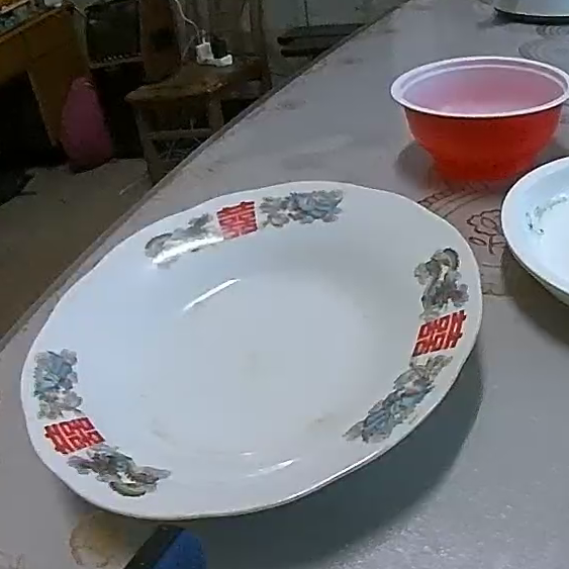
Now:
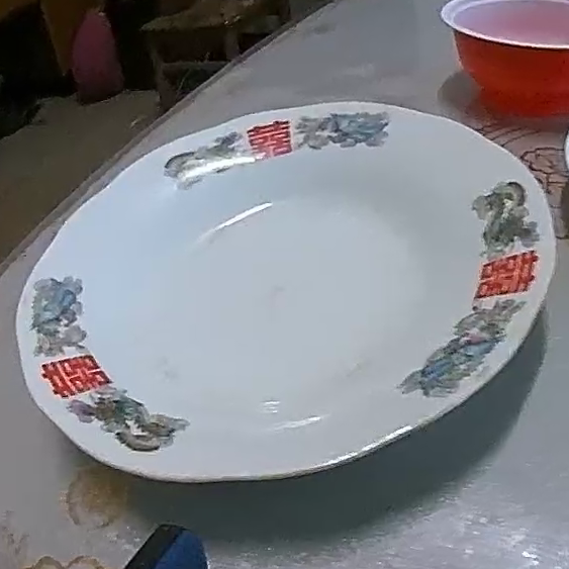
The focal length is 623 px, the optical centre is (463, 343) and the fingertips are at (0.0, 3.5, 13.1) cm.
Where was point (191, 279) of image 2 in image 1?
[173, 348]
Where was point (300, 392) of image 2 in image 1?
[267, 443]
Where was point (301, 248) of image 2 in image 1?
[267, 317]
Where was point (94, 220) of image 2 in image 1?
[86, 297]
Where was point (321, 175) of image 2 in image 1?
[283, 251]
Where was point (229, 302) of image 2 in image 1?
[206, 368]
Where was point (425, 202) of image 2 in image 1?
[373, 270]
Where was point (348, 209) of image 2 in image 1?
[305, 281]
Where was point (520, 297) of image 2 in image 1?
[449, 353]
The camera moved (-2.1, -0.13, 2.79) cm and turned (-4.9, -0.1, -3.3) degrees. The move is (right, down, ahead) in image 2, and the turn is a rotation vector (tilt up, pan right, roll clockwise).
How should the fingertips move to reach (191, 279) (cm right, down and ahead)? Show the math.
Match in image 1: (173, 348)
Lens distortion: too large to triangulate
Depth by eye: about 23.0 cm
Right of the camera: about -10.8 cm
Down from the camera: about -2.5 cm
From the fingertips = (right, down, depth) - fingertips = (-10.8, -2.5, 23.0) - (0.0, 3.5, 13.1) = (-10.8, -6.0, 9.9) cm
Would closing now pinch that exact spot? no
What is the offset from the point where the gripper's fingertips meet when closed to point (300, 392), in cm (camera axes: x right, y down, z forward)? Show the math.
Match in image 1: (267, 443)
Lens distortion: too large to triangulate
Depth by eye: about 19.6 cm
Right of the camera: about -5.3 cm
Down from the camera: about 1.6 cm
From the fingertips = (right, down, depth) - fingertips = (-5.3, 1.6, 19.6) - (0.0, 3.5, 13.1) = (-5.3, -1.9, 6.5) cm
Would closing now pinch that exact spot? no
